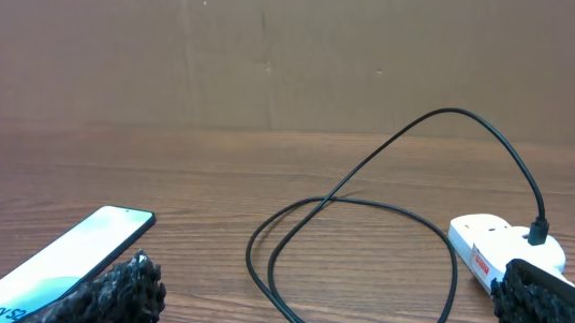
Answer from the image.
How big is the gap between the gripper tips and the phone at (x=67, y=263)?
A: 14.2 in B: 25.8 in
Answer:
A: 14.2 in
